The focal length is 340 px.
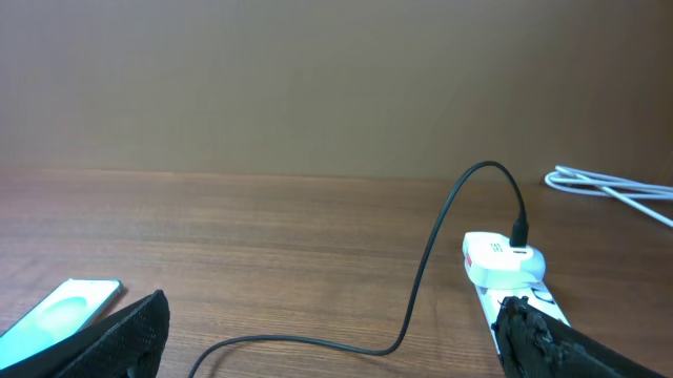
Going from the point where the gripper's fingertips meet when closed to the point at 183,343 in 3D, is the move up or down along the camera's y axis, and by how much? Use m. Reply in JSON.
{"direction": "down", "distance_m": 0.107}

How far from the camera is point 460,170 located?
622 millimetres

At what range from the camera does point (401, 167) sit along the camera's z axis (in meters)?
0.630

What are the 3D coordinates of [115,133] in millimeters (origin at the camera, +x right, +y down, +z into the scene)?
(-419, -104, 651)

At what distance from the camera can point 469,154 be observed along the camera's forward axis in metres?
0.607

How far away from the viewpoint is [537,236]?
45.8 cm

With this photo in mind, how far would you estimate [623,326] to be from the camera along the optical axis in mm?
320

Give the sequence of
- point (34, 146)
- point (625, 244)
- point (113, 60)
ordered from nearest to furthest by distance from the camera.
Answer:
point (625, 244) < point (113, 60) < point (34, 146)

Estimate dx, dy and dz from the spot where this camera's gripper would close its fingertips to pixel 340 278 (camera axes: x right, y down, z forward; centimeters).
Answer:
(0.8, 6.8, 29.1)

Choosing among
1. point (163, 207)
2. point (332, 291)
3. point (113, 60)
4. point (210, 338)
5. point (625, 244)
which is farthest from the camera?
point (113, 60)

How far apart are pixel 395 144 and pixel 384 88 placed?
3.98 inches

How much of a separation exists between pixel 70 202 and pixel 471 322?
2.058ft

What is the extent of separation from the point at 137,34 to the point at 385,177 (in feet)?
1.615

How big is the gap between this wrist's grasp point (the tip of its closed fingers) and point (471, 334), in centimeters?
27.3

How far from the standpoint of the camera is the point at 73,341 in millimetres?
66

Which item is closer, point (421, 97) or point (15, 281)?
point (15, 281)

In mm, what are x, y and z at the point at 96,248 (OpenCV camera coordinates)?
(-310, 79, 442)

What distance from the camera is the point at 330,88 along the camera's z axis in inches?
22.68

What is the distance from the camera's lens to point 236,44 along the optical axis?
0.556 m

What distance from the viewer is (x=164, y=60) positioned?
579 mm

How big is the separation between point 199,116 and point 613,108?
703 mm

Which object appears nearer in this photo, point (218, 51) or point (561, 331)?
point (561, 331)

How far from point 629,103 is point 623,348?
430mm

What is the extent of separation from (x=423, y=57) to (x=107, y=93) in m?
0.560

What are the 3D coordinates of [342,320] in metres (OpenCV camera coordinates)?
(0.009, 0.129, 0.330)

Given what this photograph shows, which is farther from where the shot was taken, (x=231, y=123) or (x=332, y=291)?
(x=231, y=123)

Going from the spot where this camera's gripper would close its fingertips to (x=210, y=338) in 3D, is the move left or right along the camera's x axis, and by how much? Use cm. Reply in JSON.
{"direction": "left", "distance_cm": 11.3}
